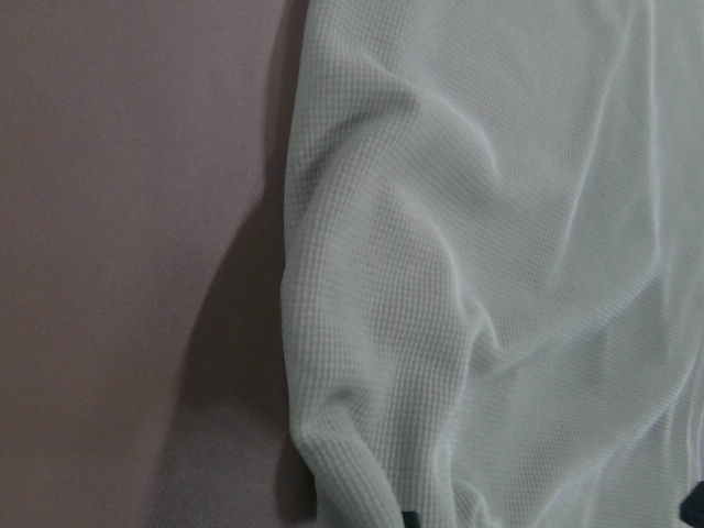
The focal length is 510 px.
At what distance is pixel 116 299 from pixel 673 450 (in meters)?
0.323

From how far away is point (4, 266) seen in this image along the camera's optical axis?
132 millimetres

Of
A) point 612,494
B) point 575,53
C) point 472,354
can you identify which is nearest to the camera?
point 472,354

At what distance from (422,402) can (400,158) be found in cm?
8.8

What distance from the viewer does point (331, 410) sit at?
0.167 metres

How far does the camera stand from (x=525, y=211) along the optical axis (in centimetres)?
23.5

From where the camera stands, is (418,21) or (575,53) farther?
(575,53)

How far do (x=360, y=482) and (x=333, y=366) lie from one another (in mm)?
36

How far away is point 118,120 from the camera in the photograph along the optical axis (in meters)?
0.146

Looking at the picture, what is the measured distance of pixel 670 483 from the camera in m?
0.303

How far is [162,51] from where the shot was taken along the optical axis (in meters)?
0.152

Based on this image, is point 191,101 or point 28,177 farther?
point 191,101

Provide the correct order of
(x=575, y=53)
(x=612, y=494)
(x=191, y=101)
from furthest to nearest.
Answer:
(x=612, y=494)
(x=575, y=53)
(x=191, y=101)

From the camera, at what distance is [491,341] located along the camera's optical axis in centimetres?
21.8

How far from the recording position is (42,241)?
136mm

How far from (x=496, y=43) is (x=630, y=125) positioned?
10.8 cm

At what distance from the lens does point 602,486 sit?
27.4cm

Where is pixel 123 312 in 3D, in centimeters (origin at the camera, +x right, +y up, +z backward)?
(-6.6, -1.3, -14.7)

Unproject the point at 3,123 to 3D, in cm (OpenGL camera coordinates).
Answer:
(-9.0, 3.7, -13.2)

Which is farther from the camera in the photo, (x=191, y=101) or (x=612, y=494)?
(x=612, y=494)

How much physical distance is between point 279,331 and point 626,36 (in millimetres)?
252

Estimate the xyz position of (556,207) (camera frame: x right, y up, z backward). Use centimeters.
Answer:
(9.9, 2.9, -24.8)

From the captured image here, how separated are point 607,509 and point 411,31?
26.3 centimetres
